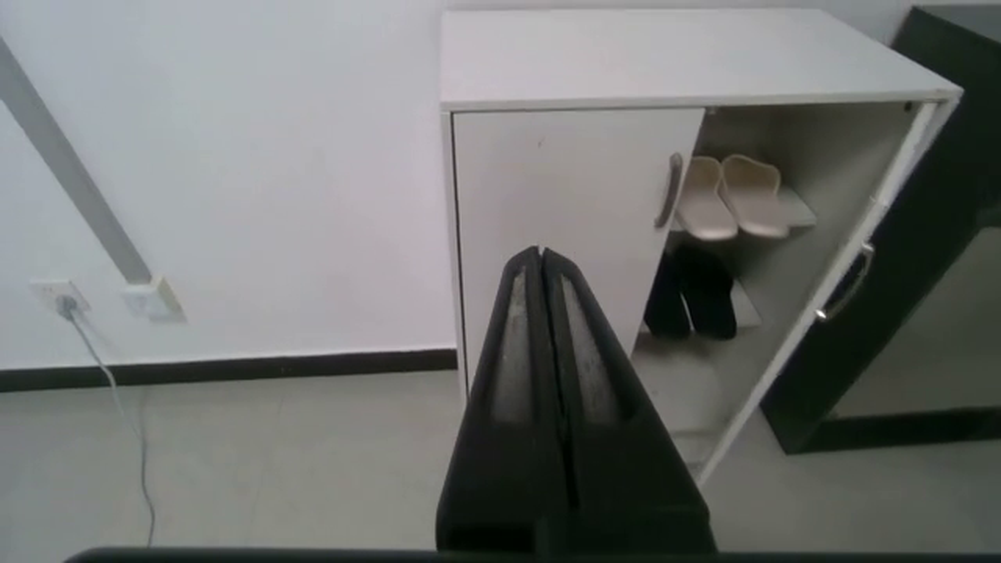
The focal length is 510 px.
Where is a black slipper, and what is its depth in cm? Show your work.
Pixel: (704, 276)
Edge pixels: (684, 297), (731, 286)
Size in pixels = √((731 − 684)² + (297 − 286)²) = 48 px
Physical size ≈ 10.0 cm
Distance = focal length × physical size / size in pixels = 510 × 10.0 / 48 = 106.2 cm
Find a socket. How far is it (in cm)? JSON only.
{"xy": [50, 288], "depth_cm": 107.9}
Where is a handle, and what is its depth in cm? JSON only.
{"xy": [676, 157], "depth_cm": 59.4}
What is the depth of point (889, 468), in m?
1.204
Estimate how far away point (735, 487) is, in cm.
117.4
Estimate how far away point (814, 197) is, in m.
0.804
